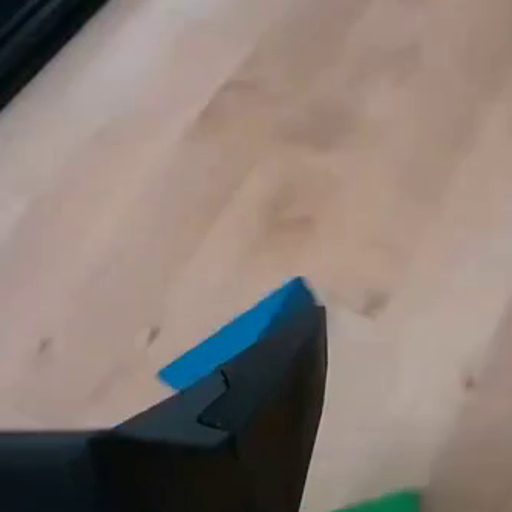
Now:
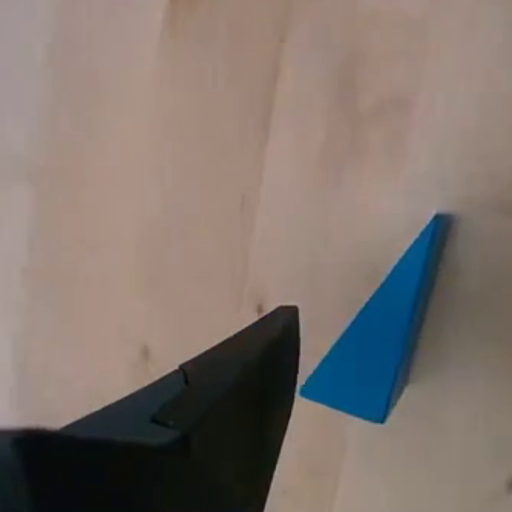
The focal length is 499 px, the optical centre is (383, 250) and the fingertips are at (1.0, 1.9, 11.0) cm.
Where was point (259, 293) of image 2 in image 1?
[159, 321]
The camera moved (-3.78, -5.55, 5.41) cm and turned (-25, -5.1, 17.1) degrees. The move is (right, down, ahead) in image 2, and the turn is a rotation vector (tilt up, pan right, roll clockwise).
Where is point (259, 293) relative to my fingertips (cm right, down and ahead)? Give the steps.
In image 1: (159, 321)
Lens distortion: small
With the camera's turn undone = (159, 321) rotated by (25, 5.1, -17.1) degrees = (207, 159)
Disparity in y = 159 − 293 = -134 px
Pixels from centre = 159 − 250 = -91 px
Depth = (focal length × move down − pixels from centre × move ahead) / disparity = (499 × (-5.55) − (-91) × 5.41) / (-134) = (-2769.45 − (-492.31)) / (-134) = -2277.14 / (-134) = 17.0 cm
Right of the camera = (x − centre x) × depth / focal length = (259 − 383) × 17.0 / 499 = -4.2 cm
Down from the camera = (y − centre y) × depth / focal length = (293 − 250) × 17.0 / 499 = 1.5 cm
From the fingertips = (right, down, depth) − fingertips = (-4.2, 1.5, 17.0) − (1.0, 1.9, 11.0) = (-5.2, -0.4, 6.0) cm
Would the fingertips close on that exact spot? no
